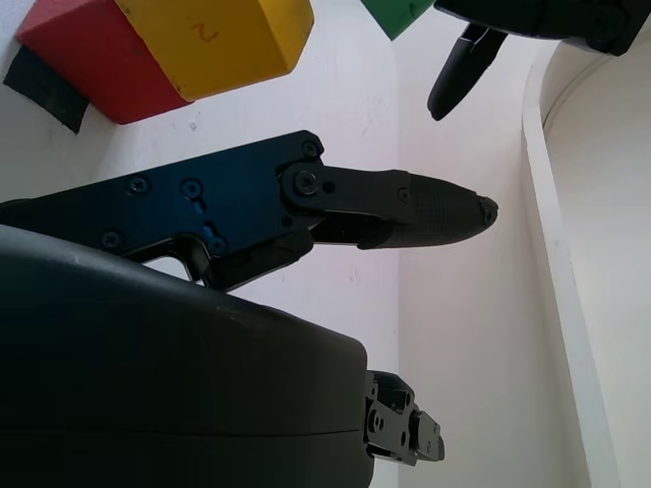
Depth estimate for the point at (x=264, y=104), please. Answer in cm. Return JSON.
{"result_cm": 32.5}
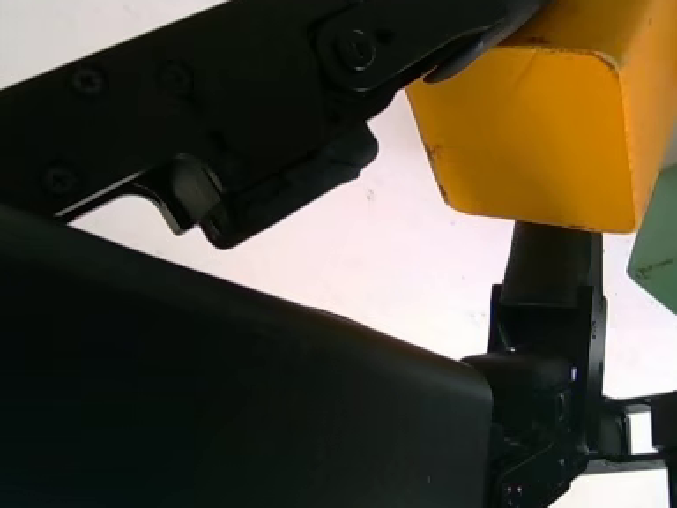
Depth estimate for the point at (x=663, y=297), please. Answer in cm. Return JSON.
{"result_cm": 23.8}
